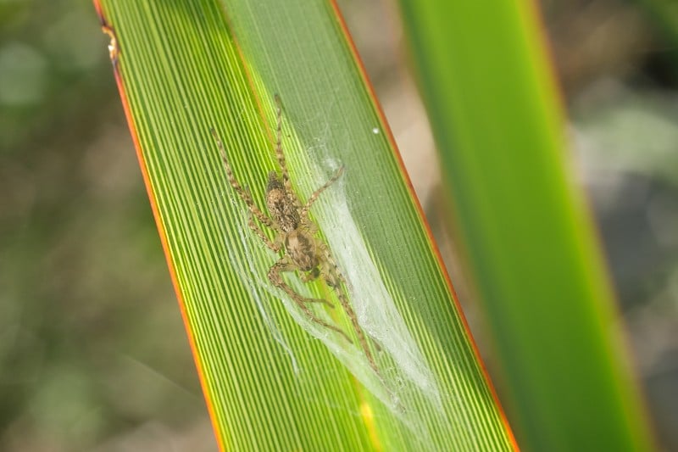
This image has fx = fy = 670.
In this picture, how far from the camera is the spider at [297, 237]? 3.2 inches
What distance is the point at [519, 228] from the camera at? 1.8 inches
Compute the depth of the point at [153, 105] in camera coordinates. 2.4 inches
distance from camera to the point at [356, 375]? 2.5 inches
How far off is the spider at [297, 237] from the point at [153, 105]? 1.1 inches
